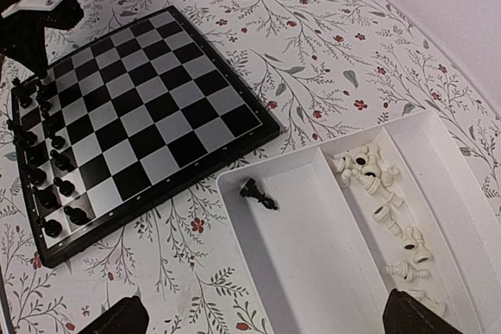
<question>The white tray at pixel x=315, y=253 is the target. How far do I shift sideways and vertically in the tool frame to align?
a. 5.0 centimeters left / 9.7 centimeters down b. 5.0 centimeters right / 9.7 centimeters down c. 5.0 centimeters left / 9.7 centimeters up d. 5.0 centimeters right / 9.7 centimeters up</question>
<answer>b.</answer>
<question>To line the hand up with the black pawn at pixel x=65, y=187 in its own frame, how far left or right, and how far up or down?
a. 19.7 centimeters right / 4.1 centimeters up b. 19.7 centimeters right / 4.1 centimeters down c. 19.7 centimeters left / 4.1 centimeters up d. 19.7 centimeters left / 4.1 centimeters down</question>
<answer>d.</answer>
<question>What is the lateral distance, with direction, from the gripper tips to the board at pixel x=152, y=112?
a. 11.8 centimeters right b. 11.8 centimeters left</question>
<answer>b.</answer>
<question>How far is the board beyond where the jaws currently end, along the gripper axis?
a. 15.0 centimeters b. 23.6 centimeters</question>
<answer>b.</answer>
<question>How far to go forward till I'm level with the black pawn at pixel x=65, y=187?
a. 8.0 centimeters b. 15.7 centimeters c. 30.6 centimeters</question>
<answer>b.</answer>
